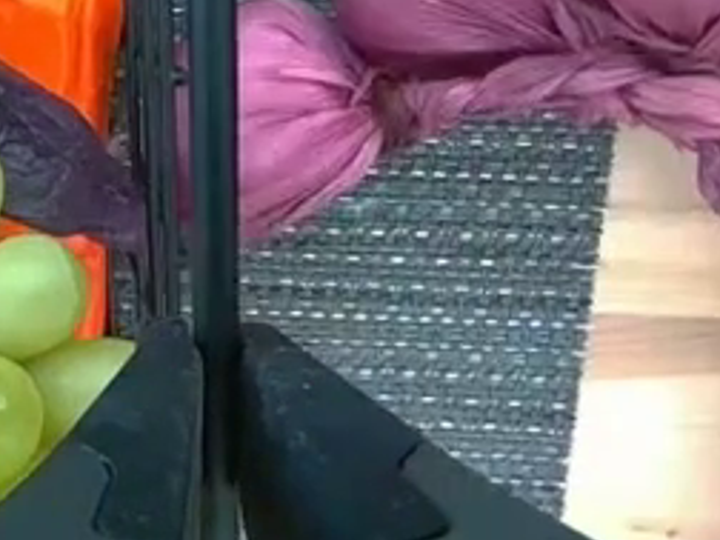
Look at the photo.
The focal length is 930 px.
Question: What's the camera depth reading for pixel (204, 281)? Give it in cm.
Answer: Measured from the camera, pixel (204, 281) is 9.7 cm away.

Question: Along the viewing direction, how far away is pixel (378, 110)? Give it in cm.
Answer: In this image, the depth of pixel (378, 110) is roughly 18.2 cm.

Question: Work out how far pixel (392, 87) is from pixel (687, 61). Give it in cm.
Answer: Measured in 3D, the distance from pixel (392, 87) to pixel (687, 61) is 5.0 cm.

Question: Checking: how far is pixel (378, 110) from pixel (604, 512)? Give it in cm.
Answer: The straight-line distance between pixel (378, 110) and pixel (604, 512) is 13.6 cm.

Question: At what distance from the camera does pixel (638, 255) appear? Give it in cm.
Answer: Pixel (638, 255) sits 24.3 cm from the camera.

